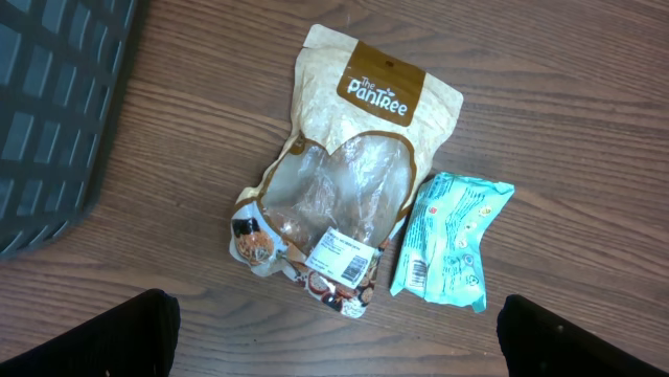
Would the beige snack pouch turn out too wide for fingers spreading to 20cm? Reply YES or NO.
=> NO
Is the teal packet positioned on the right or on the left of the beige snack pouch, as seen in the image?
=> right
